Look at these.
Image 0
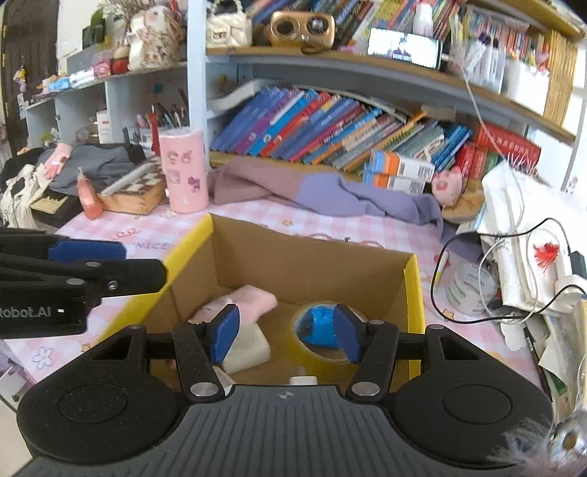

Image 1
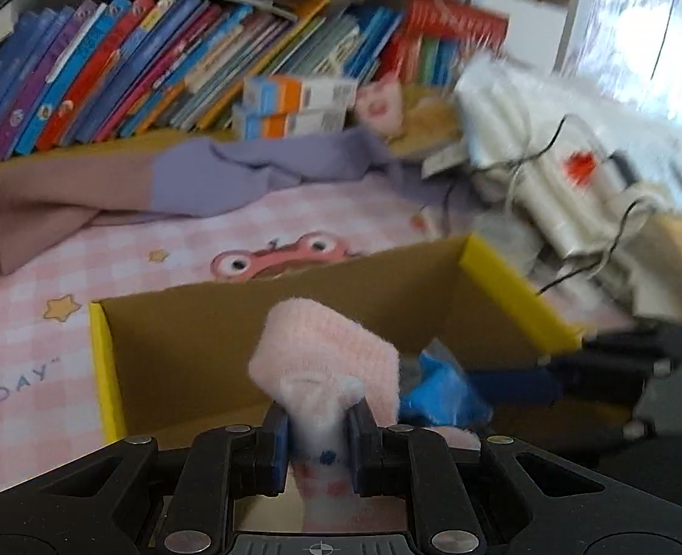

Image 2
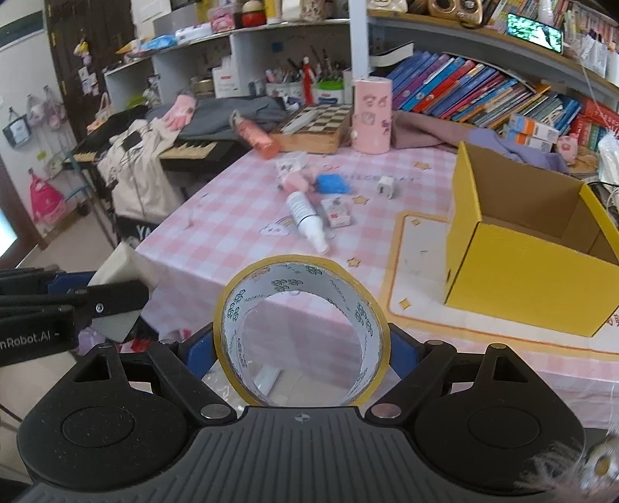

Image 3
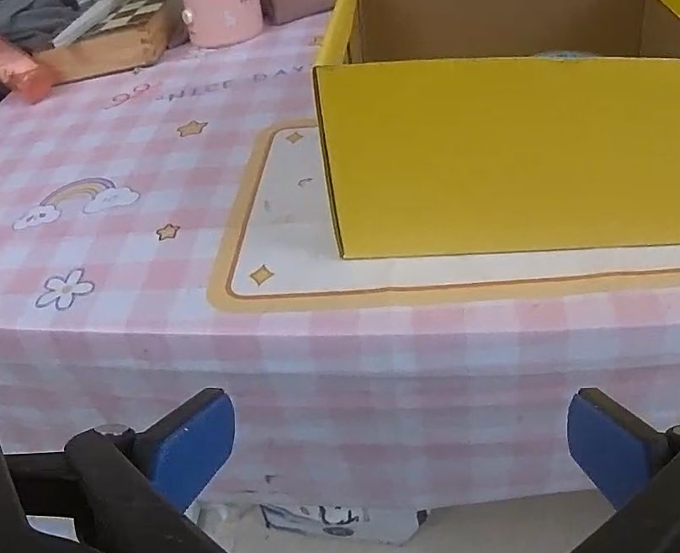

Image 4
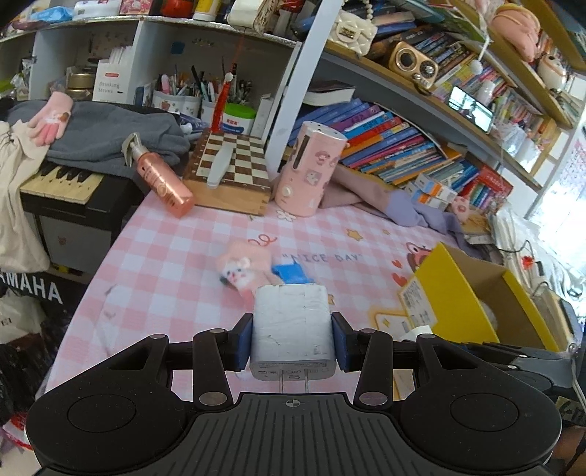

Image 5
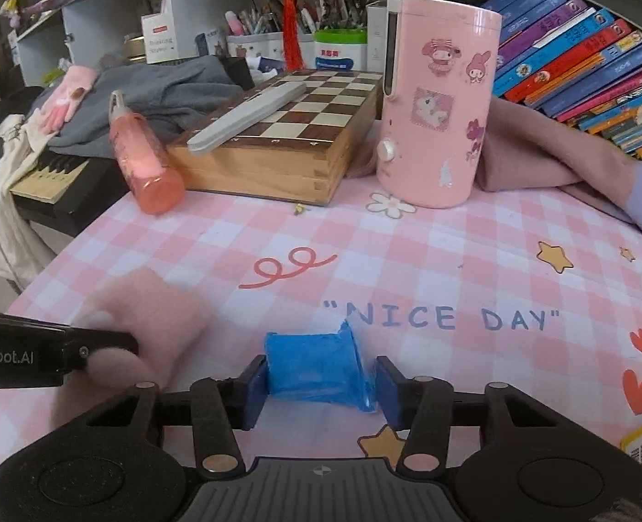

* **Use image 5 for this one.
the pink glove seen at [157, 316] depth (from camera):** 15.0cm
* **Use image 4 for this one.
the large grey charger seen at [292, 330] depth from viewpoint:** 12.5cm
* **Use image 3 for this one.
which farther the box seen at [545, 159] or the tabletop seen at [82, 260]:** the tabletop
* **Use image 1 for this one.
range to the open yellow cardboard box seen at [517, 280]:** 25.3cm
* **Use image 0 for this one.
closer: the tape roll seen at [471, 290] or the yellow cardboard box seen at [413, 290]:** the yellow cardboard box
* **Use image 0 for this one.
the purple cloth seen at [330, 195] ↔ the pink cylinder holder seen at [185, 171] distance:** 27.4cm
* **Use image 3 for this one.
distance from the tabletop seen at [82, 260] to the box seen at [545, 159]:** 27.8cm
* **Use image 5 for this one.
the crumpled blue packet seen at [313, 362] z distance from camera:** 12.4cm
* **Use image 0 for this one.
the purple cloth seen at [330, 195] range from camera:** 51.6cm
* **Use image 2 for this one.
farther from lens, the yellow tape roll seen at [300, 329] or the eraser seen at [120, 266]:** the yellow tape roll
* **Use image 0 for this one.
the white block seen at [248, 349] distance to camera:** 25.7cm
